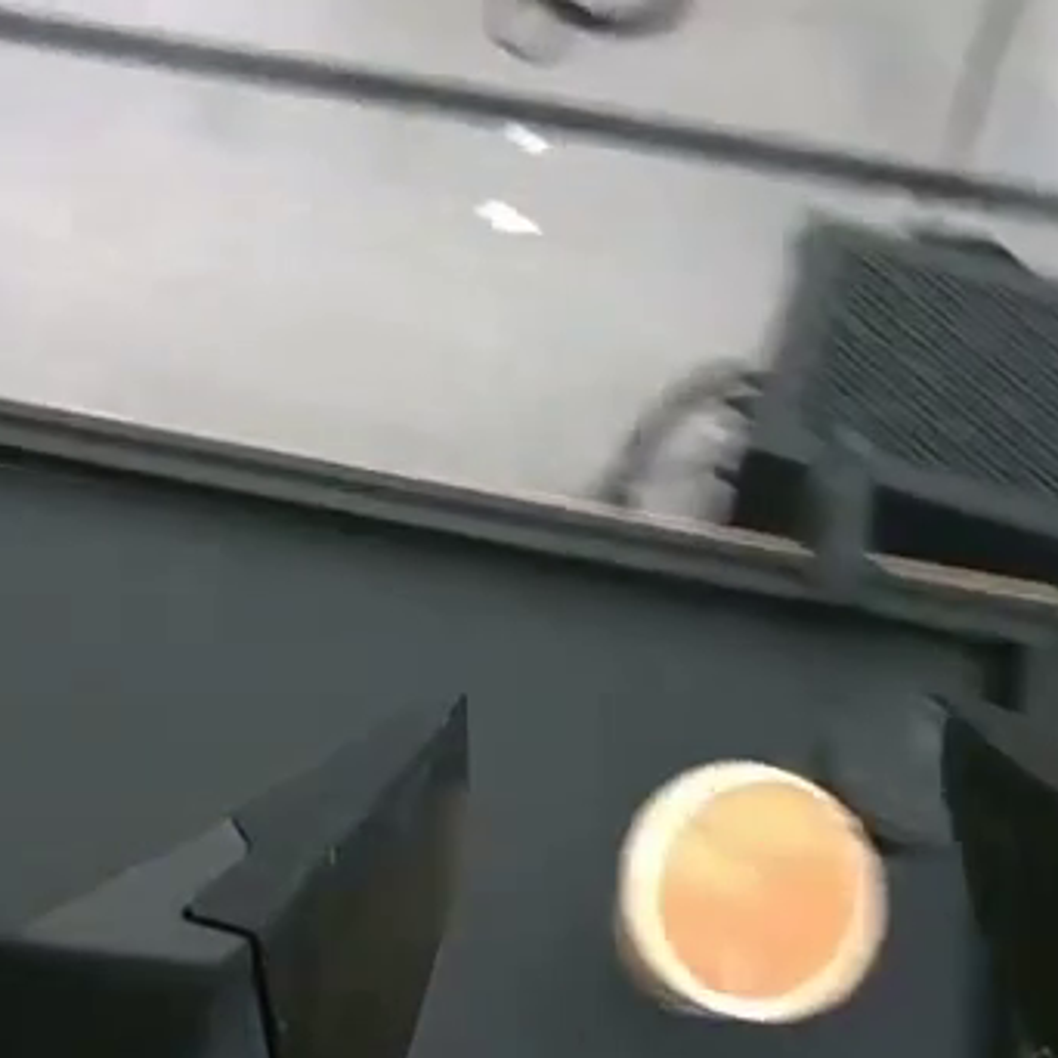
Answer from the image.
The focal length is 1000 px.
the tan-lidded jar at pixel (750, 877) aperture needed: 0.06 m
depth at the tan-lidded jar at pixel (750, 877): 0.24 m
